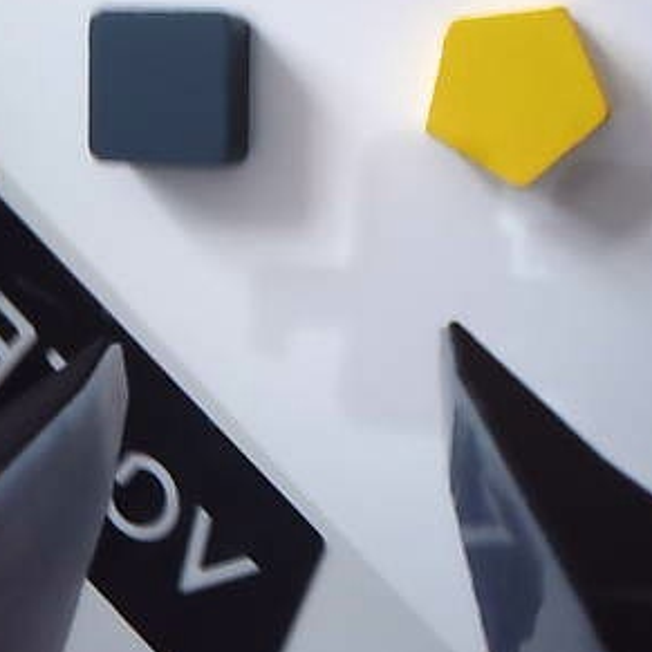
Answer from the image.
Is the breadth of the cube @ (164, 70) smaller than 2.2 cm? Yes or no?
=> No
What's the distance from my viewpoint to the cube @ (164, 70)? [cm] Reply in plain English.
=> It's about 21.5 cm away.
